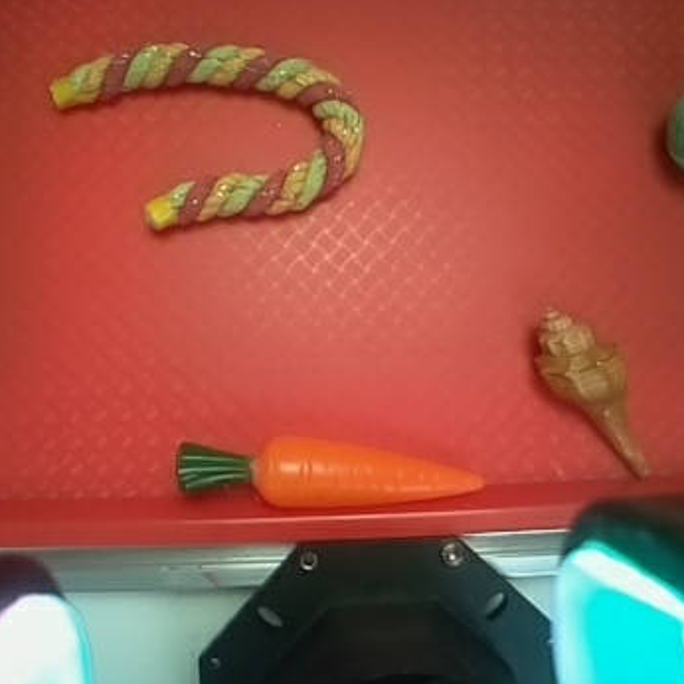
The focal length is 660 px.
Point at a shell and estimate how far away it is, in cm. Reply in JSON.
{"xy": [588, 380], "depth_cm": 26.6}
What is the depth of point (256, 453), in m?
0.28
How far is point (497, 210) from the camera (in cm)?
29.3
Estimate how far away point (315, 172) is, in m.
0.28
